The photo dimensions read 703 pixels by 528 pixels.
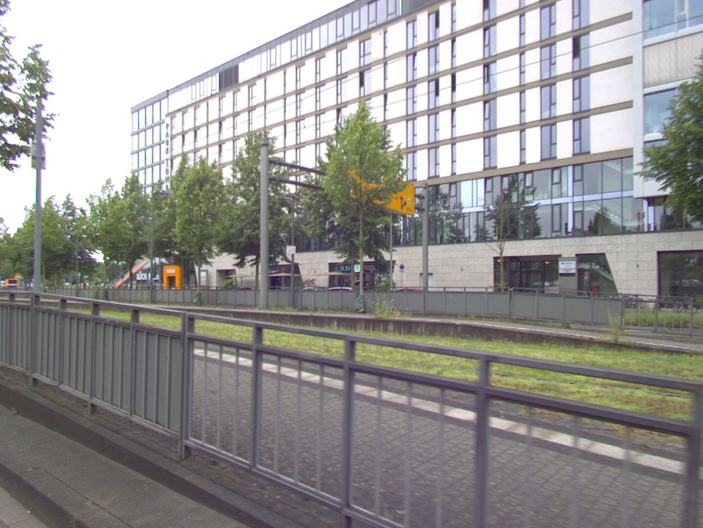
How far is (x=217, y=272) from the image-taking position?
6460 centimetres

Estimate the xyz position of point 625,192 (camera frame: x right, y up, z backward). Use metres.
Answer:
(18.50, 4.66, -35.29)

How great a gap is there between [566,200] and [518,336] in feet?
96.7

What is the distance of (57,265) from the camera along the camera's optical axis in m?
63.1

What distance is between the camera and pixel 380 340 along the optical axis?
39.9ft

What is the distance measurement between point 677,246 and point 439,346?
2936 centimetres

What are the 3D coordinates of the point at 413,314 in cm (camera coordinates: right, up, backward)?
(204, -162, -1683)

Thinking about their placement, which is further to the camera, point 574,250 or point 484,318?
point 574,250

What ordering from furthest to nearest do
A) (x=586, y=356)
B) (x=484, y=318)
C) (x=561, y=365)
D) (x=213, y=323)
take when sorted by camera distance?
(x=213, y=323) → (x=484, y=318) → (x=586, y=356) → (x=561, y=365)

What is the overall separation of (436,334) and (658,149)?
1409 cm

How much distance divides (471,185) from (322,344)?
33.9 meters

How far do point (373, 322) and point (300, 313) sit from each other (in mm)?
5983

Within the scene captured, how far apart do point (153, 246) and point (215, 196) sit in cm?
2521

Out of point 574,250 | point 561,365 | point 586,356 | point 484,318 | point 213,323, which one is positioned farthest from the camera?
point 574,250

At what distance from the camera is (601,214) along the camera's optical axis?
36.4 metres

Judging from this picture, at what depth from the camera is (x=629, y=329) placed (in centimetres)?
1282

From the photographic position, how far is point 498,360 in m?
8.80

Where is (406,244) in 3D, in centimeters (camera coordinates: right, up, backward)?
(490, 170, -4633)

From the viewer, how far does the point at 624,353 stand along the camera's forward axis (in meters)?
9.84

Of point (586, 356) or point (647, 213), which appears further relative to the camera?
point (647, 213)

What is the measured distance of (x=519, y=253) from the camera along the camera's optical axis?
39.5 metres

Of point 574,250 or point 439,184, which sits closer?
point 574,250

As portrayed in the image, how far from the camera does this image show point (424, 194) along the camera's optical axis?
30089 millimetres
